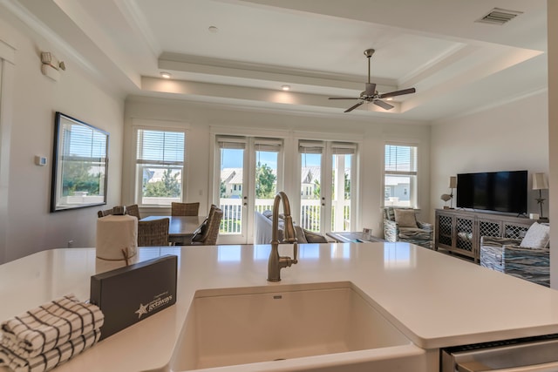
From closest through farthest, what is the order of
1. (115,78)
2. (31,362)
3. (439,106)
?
(31,362) < (115,78) < (439,106)

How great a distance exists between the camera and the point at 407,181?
20.0 ft

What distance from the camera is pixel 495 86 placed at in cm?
391

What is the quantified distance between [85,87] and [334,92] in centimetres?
388

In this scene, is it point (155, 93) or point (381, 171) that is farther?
point (381, 171)

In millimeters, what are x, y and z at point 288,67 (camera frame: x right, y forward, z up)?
(149, 4258, 1930)

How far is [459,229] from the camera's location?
4.80 m

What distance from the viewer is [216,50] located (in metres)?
3.79

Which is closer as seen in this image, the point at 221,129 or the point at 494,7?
the point at 494,7

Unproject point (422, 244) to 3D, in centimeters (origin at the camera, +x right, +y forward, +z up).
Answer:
(270, 493, -110)

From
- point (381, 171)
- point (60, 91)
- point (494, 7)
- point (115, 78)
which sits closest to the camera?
point (494, 7)

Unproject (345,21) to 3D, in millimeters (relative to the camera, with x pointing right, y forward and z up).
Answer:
(686, 2689, 1694)

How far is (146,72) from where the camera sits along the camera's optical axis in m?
4.18

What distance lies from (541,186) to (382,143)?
110 inches

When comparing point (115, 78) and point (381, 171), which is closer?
point (115, 78)

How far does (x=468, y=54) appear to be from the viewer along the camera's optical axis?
3.50 meters

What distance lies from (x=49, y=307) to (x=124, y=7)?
3.25m

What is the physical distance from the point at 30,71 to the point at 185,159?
261 cm

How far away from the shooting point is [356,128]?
5.76 m

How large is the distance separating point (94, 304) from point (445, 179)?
6505mm

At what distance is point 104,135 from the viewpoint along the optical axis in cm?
400

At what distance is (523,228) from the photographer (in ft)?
12.2

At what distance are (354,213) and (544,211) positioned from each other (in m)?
2.98
